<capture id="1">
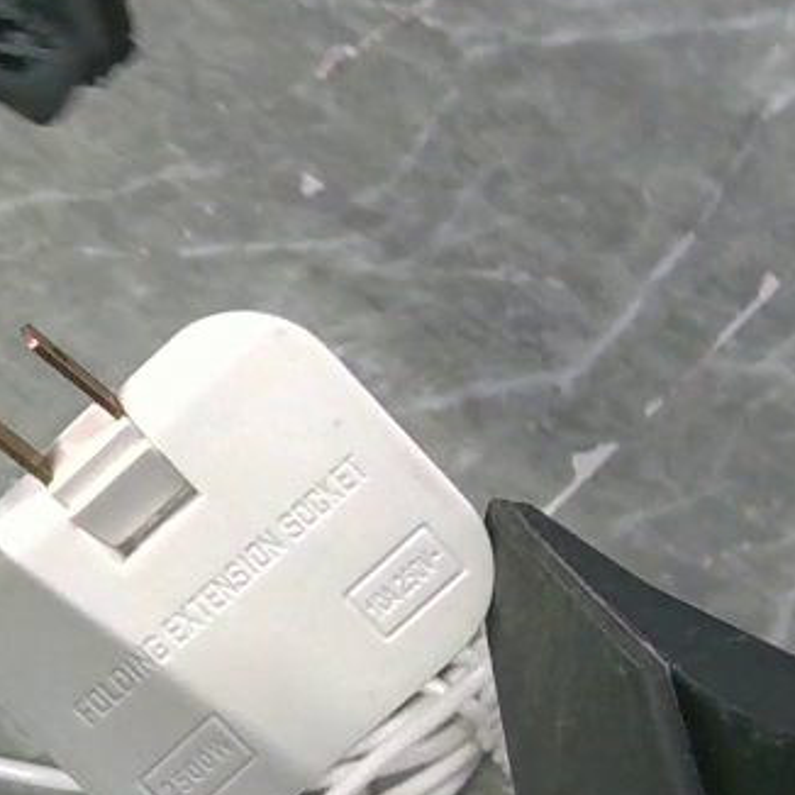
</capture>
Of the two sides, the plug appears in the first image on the left.
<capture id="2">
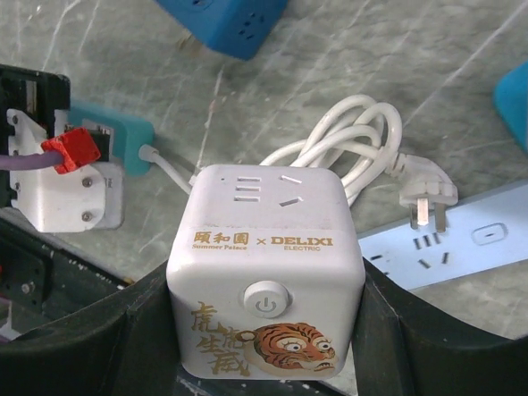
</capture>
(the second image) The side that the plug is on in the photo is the right.
